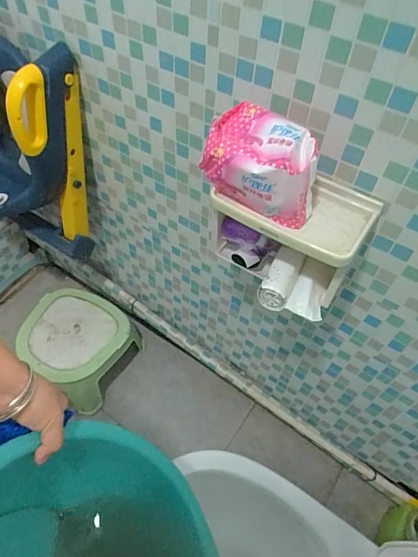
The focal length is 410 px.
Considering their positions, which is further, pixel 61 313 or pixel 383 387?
pixel 61 313

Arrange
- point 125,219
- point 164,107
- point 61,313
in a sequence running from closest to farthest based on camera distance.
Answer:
point 164,107 → point 125,219 → point 61,313

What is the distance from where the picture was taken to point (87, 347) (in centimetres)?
115.4

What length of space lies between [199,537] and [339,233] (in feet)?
1.447

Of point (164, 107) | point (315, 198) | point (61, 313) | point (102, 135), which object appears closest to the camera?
point (315, 198)

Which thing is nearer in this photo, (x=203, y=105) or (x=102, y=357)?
(x=203, y=105)

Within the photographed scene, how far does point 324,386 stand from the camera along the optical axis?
3.286ft

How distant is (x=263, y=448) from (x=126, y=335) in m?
0.522

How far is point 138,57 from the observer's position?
2.129ft

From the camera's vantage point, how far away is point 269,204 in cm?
53.1

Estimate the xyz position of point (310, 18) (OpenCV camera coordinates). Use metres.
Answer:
(0.116, -0.298, 0.465)

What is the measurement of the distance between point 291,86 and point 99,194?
622 mm

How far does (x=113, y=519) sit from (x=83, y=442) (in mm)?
128

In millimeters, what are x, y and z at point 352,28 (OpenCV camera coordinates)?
(158, -275, 446)

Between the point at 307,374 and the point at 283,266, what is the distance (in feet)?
1.610

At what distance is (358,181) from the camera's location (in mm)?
573

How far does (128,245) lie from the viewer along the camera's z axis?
1114 mm

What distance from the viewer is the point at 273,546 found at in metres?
0.822

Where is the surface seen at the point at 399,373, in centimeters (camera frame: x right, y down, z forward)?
(37.7, 18.8, 80.1)

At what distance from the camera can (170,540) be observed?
527mm

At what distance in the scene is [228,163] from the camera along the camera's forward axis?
51.9cm

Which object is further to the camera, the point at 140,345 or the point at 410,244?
the point at 140,345

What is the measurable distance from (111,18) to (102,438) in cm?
62.0
